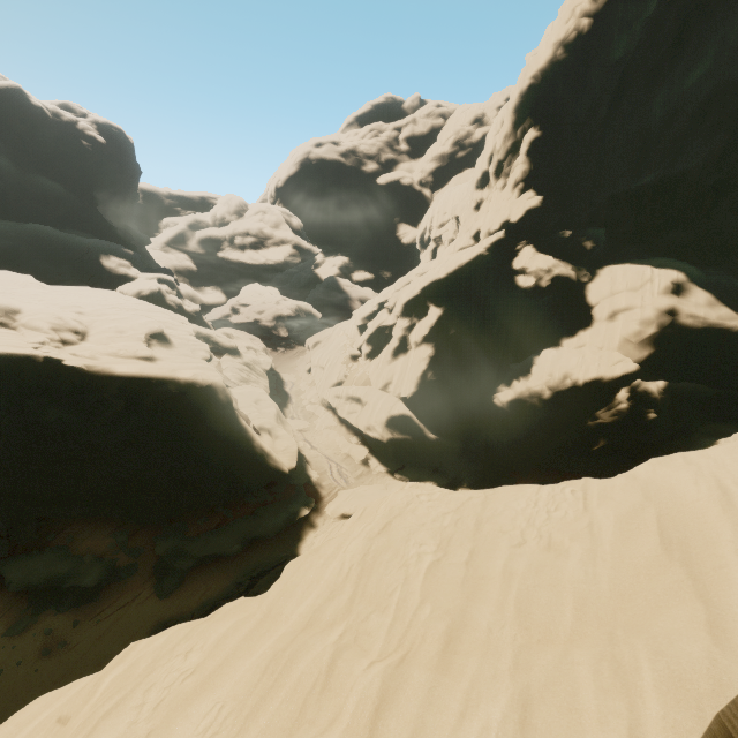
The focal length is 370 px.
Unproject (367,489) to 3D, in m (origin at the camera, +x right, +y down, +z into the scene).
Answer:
(-0.14, 9.84, 30.14)

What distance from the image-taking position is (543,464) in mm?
30734

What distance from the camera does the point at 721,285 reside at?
1073 inches

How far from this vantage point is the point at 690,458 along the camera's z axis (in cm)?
1005

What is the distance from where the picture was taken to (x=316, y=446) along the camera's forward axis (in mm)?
35281

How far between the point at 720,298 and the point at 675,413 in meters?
9.02

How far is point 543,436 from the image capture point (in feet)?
94.8

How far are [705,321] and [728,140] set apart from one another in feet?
62.0

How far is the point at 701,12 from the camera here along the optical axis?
87.0 ft

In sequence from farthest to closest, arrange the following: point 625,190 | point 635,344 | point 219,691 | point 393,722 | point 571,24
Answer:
point 625,190 → point 571,24 → point 635,344 → point 219,691 → point 393,722

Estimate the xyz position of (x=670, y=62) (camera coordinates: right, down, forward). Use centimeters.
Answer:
(2303, -2339, 2819)

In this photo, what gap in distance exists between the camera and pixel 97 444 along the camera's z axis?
20500 mm

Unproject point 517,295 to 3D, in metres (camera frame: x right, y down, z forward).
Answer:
(13.03, -6.44, 32.44)

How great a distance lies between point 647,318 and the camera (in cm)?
2625

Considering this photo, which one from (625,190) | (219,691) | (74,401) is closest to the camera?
(219,691)

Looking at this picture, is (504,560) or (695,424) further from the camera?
(695,424)

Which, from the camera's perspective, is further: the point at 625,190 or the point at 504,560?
the point at 625,190

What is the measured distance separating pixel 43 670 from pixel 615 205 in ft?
169

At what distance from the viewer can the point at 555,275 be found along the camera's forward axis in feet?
99.3

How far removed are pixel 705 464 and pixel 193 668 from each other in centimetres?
1359

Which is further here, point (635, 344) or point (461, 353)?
point (461, 353)

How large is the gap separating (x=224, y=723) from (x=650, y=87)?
4483cm

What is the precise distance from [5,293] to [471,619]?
32.8 m
